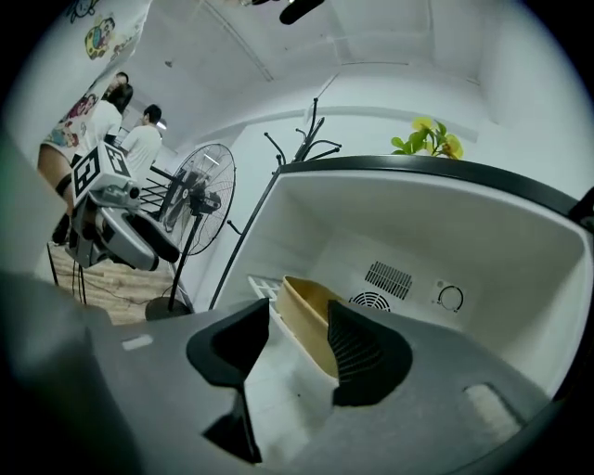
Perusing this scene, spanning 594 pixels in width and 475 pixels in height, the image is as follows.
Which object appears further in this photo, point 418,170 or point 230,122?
point 230,122

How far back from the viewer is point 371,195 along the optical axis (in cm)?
13.7

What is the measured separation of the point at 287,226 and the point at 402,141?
257 mm

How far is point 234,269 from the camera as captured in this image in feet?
0.773

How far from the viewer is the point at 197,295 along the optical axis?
1007 mm

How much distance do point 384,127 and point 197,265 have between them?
5.893ft

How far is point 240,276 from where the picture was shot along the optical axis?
246 millimetres

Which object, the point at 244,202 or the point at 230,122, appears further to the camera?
the point at 230,122

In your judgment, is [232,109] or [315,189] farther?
[232,109]

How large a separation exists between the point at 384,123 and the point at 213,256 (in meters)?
1.530

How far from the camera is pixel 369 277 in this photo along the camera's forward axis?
0.857ft

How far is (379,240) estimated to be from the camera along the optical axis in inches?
10.15

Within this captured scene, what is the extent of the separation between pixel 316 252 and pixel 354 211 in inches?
6.75

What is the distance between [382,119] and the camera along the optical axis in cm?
67.4

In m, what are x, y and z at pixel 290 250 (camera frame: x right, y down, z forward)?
(-0.017, 0.035, 0.295)

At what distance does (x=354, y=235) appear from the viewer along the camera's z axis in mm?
306

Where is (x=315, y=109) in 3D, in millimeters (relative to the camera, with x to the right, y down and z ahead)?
(72, -533, 482)
